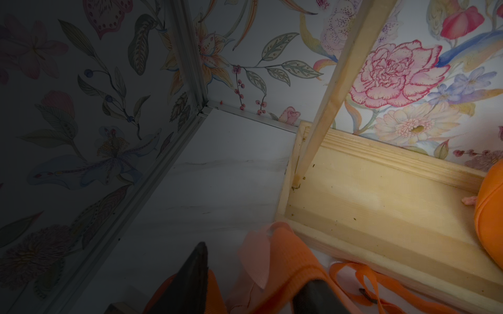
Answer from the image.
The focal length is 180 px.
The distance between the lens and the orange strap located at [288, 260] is 2.9 in.
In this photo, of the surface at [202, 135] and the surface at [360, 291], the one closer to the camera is the surface at [360, 291].
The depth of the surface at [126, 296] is 10.7 in.
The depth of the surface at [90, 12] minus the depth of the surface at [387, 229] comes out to -3.0 in.
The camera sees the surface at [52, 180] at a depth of 10.7 in.
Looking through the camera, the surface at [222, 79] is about 19.1 in away.
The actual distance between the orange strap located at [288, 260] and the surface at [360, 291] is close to 11.8 in.
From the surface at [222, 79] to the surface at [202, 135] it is 6.2 in.
